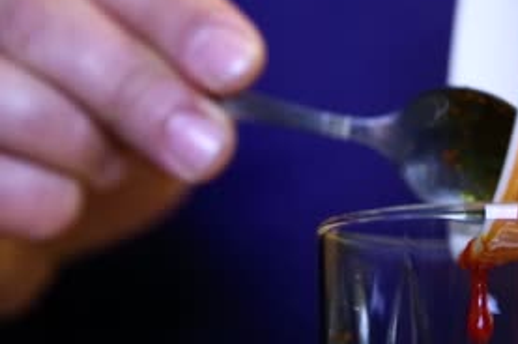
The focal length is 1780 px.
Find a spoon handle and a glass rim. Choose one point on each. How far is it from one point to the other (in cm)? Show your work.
Spoon handle: at (290, 114), depth ~ 49.3 cm
Glass rim: at (485, 208), depth ~ 36.8 cm
Offset across the image ~ 5.4 cm
Depth offset = 49.3 - 36.8 = 12.5 cm
Total distance = sqrt(offset across the image**2 + depth offset**2) = sqrt(5.4**2 + 12.5**2) = 13.6 cm
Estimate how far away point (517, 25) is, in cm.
50.0
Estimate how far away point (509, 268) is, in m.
0.370
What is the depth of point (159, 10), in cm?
53.3
